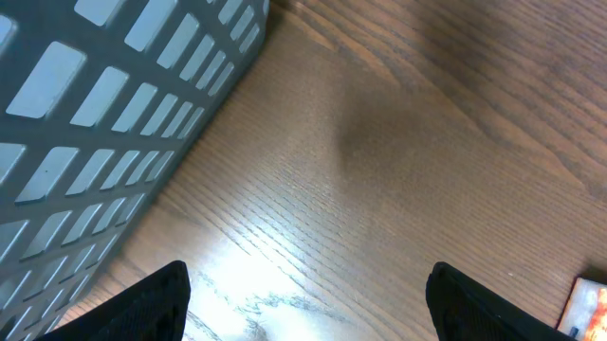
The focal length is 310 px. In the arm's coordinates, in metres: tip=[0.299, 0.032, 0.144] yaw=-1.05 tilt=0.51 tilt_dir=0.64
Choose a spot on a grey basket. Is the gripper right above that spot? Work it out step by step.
Grey basket: at (123, 67)
Going straight down, the gripper lands at: (316, 221)
Gap right in the picture ≈ -0.071 m
Gap up in the picture ≈ 0.075 m
Picture right, in the arm's axes = (cos(yaw), sin(yaw)) = (cos(-1.05), sin(-1.05)) = (0.498, -0.867)
Picture up, in the arm's axes = (-sin(yaw), cos(yaw)) = (0.867, 0.498)
Move = gap right × picture right + gap up × picture up = -0.071 × (0.498, -0.867) + 0.075 × (0.867, 0.498) = (0.030, 0.099) m
Target = tip + move = (0.299, 0.032) + (0.030, 0.099) = (0.329, 0.131) m
Distance to move = √(0.030² + 0.099²) = 0.103 m
Lined up (within 0.02 m)? 0.103 ≥ 0.02, so no
